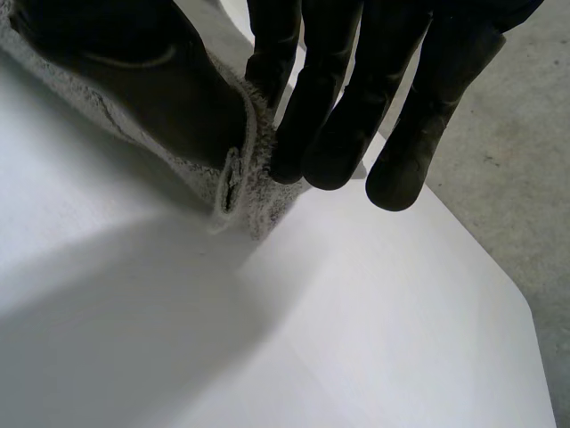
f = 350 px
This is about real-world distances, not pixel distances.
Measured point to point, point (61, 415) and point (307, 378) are 118 mm apart.
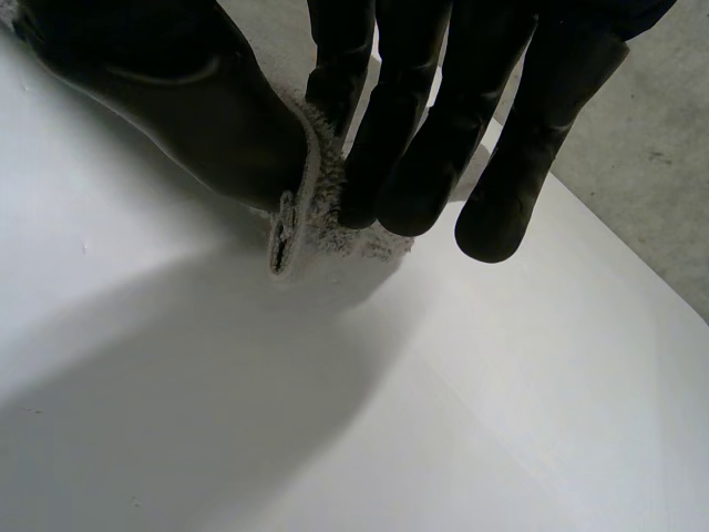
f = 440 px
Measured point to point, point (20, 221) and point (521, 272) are 311 mm apart.
